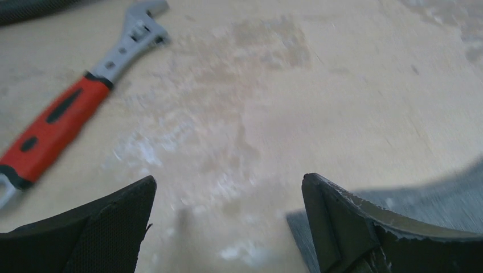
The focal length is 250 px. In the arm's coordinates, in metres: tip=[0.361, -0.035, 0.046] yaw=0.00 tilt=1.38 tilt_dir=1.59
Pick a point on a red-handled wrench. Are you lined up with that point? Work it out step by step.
Red-handled wrench: pixel (37, 147)
Going straight down, the gripper lands at: (237, 197)
Error right in the image ≈ -0.155 m
Error up in the image ≈ 0.036 m
Image right, in the arm's axes = (cos(yaw), sin(yaw)) = (cos(0.00), sin(0.00)) = (1.000, 0.000)
Image up, in the arm's axes = (-sin(yaw), cos(yaw)) = (0.000, 1.000)
Move = error right × image right + error up × image up = -0.155 × (1.000, 0.000) + 0.036 × (0.000, 1.000) = (-0.155, 0.036) m
Target = tip + move = (0.361, -0.035) + (-0.155, 0.036) = (0.206, 0.001) m
Length of the move = √((-0.155)² + 0.036²) = 0.159 m
Lined up (within 0.02 m)? 0.159 ≥ 0.02, so no
